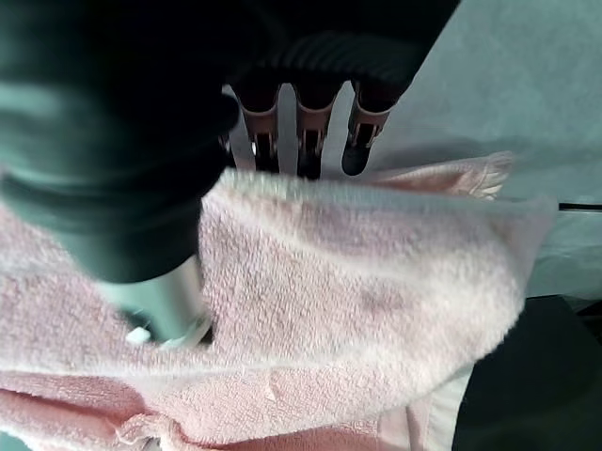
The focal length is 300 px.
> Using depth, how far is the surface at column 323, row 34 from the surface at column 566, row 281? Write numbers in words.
Fifty-two centimetres
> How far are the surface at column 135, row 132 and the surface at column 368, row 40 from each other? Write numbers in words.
Six centimetres
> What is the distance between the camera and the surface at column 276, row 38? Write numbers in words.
Six centimetres
